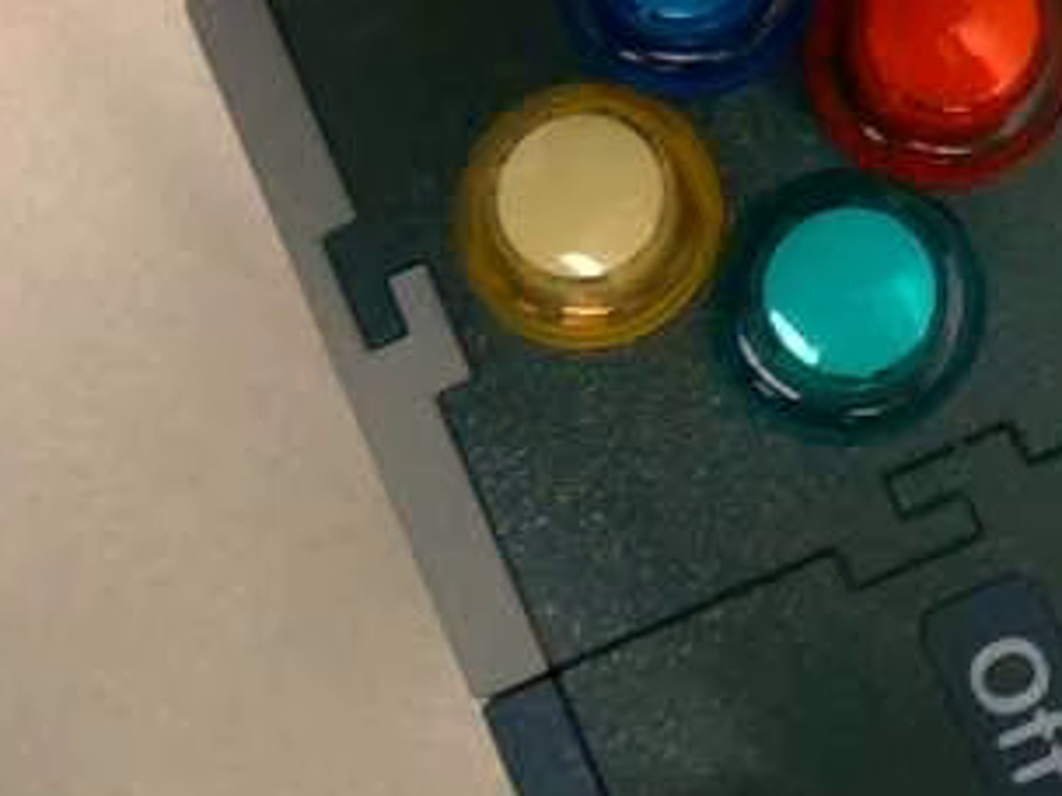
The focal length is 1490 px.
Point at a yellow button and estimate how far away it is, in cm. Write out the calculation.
Pixel: (592, 214)
Endpoints: (455, 216), (724, 216)
Apparent size = 724 - 455 = 269 px
Physical size ≈ 3.3 cm
Depth = focal length × physical size / apparent size = 1490 × 3.3 / 269 = 18.3 cm
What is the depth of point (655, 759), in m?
0.178
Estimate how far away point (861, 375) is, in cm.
17.0
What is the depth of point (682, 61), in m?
0.179
